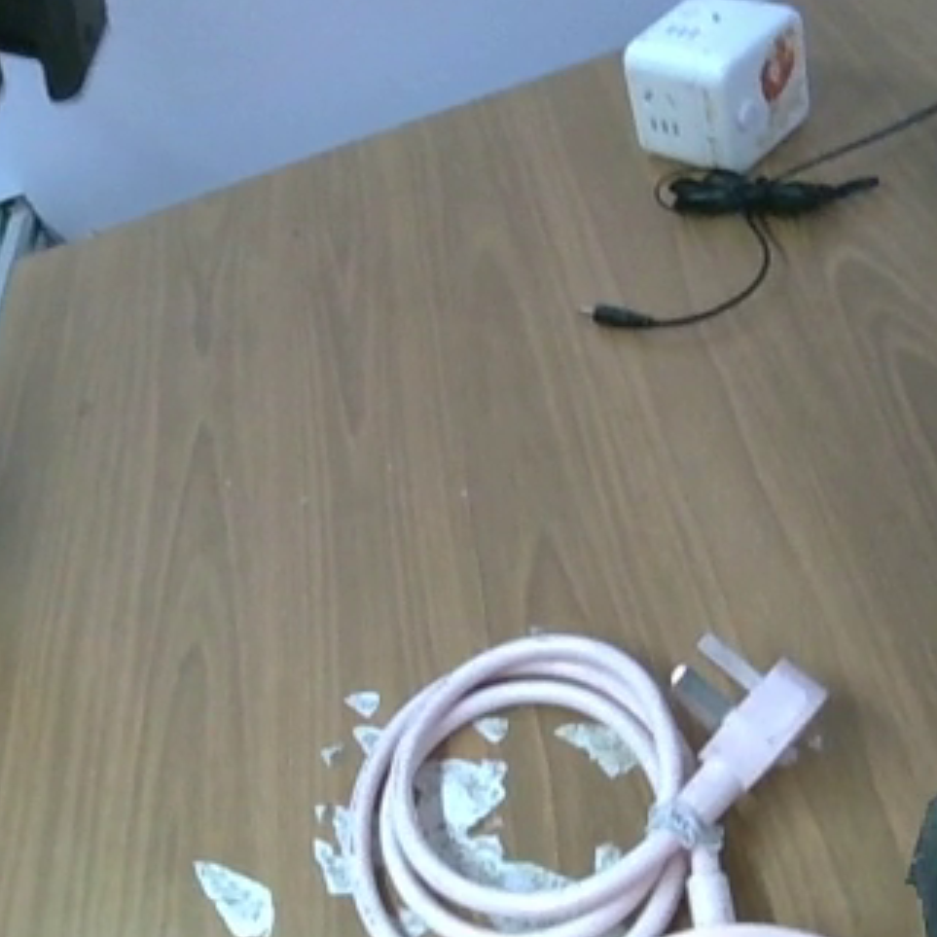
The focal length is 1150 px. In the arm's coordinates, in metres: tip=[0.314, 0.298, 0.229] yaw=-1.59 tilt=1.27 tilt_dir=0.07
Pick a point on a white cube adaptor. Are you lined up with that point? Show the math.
White cube adaptor: at (722, 80)
Going straight down, the gripper lands: below the picture
Offset right in the picture ≈ 0.092 m
Offset up in the picture ≈ 0.412 m
Picture right, in the arm's axes = (cos(yaw), sin(yaw)) = (cos(-1.59), sin(-1.59)) = (-0.019, -1.000)
Picture up, in the arm's axes = (-sin(yaw), cos(yaw)) = (1.000, -0.019)
Move = offset right · picture right + offset up · picture up = 0.092 · (-0.019, -1.000) + 0.412 · (1.000, -0.019) = (0.410, -0.100) m
Target = tip + move = (0.314, 0.298) + (0.410, -0.100) = (0.724, 0.198) m
Distance to move = √(0.410² + (-0.100)²) = 0.422 m
Lined up (within 0.02 m)? 0.422 ≥ 0.02, so no
